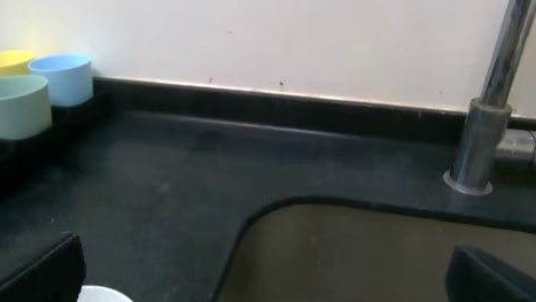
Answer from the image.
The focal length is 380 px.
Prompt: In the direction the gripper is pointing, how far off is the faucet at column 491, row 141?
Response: about 9.4 in

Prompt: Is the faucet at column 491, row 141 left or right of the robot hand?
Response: right

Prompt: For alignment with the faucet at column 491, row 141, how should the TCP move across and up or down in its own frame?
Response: right by 8.1 in / down by 4.1 in

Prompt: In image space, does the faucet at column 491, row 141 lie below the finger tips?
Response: no

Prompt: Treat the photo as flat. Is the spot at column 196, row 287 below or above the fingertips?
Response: below

